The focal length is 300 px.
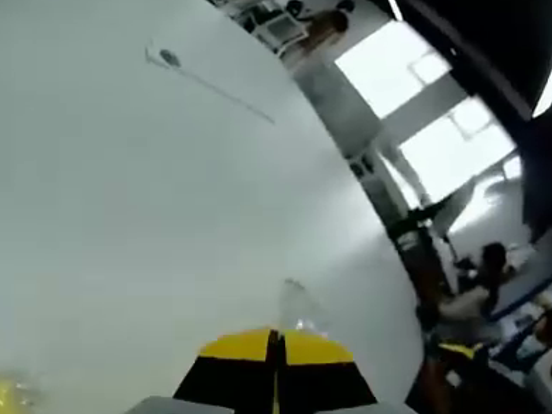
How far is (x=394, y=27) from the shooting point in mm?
4443

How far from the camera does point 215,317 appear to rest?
0.221 m

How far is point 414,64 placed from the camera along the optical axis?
14.048 feet

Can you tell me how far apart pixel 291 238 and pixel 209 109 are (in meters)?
0.212

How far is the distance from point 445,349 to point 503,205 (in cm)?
420.1

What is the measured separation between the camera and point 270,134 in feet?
1.760

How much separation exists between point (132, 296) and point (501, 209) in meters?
4.452

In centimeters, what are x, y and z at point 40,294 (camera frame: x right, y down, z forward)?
(-13.1, 5.1, 12.3)

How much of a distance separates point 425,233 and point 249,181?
709mm

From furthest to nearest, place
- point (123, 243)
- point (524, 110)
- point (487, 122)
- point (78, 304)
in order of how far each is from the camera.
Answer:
point (487, 122)
point (524, 110)
point (123, 243)
point (78, 304)

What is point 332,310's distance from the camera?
0.367 m

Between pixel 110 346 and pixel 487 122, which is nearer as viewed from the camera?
pixel 110 346

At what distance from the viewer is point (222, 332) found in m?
0.217

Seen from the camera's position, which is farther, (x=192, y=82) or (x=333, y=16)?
(x=333, y=16)

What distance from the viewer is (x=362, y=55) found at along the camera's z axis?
15.590ft

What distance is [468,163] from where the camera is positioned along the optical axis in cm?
382.2

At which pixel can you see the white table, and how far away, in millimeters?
[67,175], 175 millimeters

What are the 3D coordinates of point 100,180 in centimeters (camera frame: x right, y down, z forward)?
(-13.3, -1.9, 20.0)
